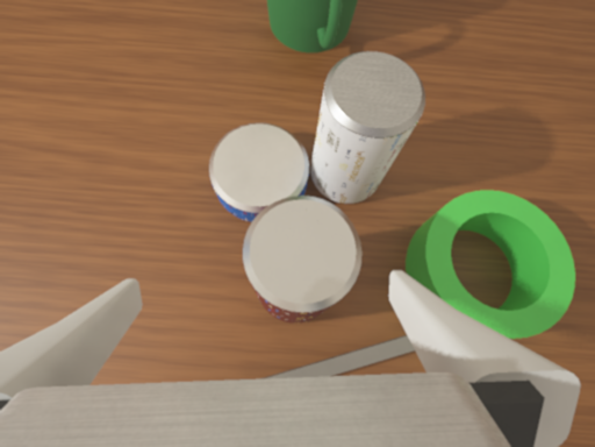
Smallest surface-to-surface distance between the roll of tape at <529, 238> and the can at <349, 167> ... 0.052 meters
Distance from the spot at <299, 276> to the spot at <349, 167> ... 0.108 meters
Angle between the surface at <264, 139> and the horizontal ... 0 deg
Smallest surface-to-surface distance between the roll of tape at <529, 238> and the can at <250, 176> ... 0.105 meters
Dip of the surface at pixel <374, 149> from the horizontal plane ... 90 deg
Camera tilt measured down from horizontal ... 72 deg
